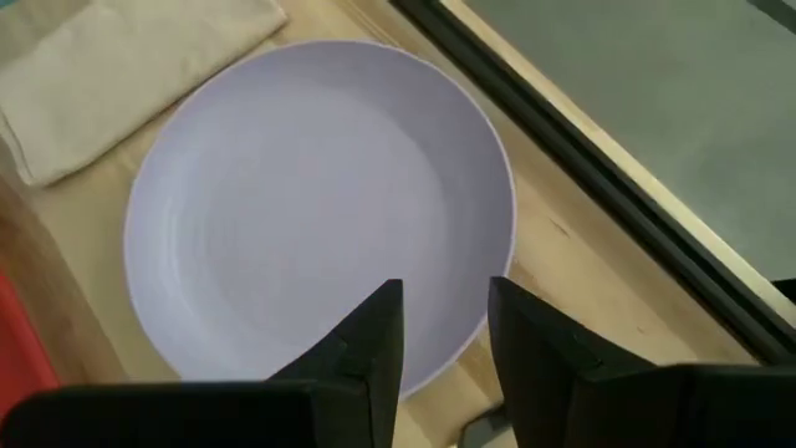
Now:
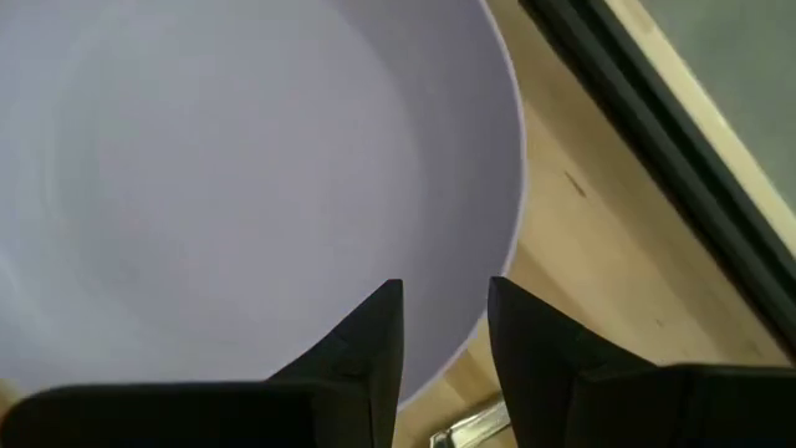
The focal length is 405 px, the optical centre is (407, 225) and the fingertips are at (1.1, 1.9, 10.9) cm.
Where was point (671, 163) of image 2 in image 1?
[624, 209]
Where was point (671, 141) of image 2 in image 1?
[625, 198]
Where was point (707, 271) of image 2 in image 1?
[671, 290]
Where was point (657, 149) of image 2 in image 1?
[613, 200]
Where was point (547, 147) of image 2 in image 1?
[536, 203]
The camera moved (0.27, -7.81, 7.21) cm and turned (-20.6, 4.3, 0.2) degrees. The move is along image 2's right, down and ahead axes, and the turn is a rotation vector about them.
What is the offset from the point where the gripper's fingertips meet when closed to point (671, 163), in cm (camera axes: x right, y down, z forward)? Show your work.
Match in image 1: (624, 209)
Lens distortion: small
Corrected for the turn = (624, 209) rotated by (20.6, -4.3, -0.2) degrees = (602, 57)
Parallax in y = 57 − 163 = -106 px
Pixels from centre = 57 − 225 = -168 px
Depth = (focal length × move down − pixels from centre × move ahead) ÷ parallax = (405 × (-7.81) − (-168) × 7.21) ÷ (-106) = (-3163.05 − (-1211.28)) ÷ (-106) = -1951.77 ÷ (-106) = 18.4 cm
Right of the camera = (x − centre x) × depth ÷ focal length = (671 − 407) × 18.4 ÷ 405 = 12.0 cm
Down from the camera = (y − centre y) × depth ÷ focal length = (163 − 225) × 18.4 ÷ 405 = -2.8 cm
Offset = (right, down, depth) − fingertips = (12.0, -2.8, 18.4) − (1.1, 1.9, 10.9) = (10.9, -4.7, 7.5) cm
Would the fingertips close on that exact spot? no
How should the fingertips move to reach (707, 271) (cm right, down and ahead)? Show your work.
Match in image 1: (671, 290)
Lens distortion: small
Corrected for the turn = (671, 290) rotated by (20.6, -4.3, -0.2) degrees = (631, 142)
Parallax in y = 142 − 271 = -129 px
Pixels from centre = 142 − 225 = -83 px
Depth = (focal length × move down − pixels from centre × move ahead) ÷ parallax = (405 × (-7.81) − (-83) × 7.21) ÷ (-129) = (-3163.05 − (-598.43)) ÷ (-129) = -2564.62 ÷ (-129) = 19.9 cm
Right of the camera = (x − centre x) × depth ÷ focal length = (707 − 407) × 19.9 ÷ 405 = 14.7 cm
Down from the camera = (y − centre y) × depth ÷ focal length = (271 − 225) × 19.9 ÷ 405 = 2.3 cm
Offset = (right, down, depth) − fingertips = (14.7, 2.3, 19.9) − (1.1, 1.9, 10.9) = (13.6, 0.4, 9.0) cm
Would the fingertips close on that exact spot? no
